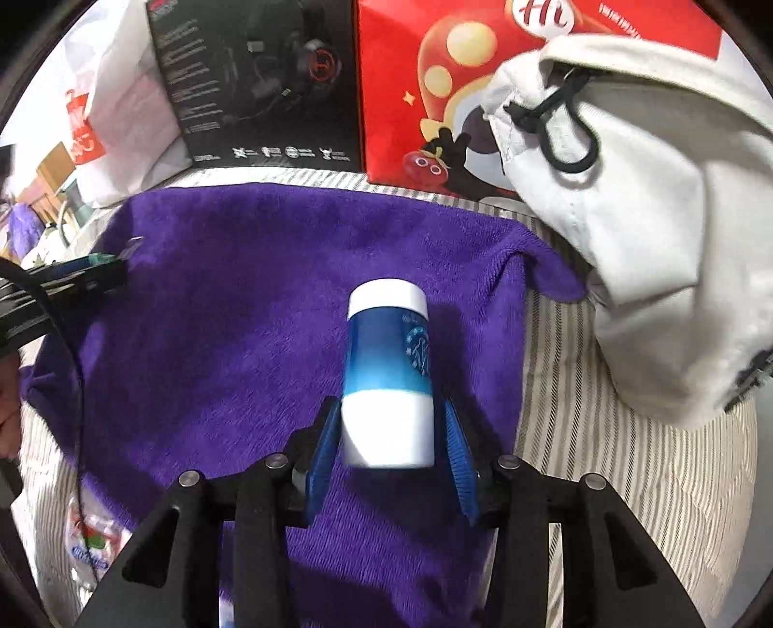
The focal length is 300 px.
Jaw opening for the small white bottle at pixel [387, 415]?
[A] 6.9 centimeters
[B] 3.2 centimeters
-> B
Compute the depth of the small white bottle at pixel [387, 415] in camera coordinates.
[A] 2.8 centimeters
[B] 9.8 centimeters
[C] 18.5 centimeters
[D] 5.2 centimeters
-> B
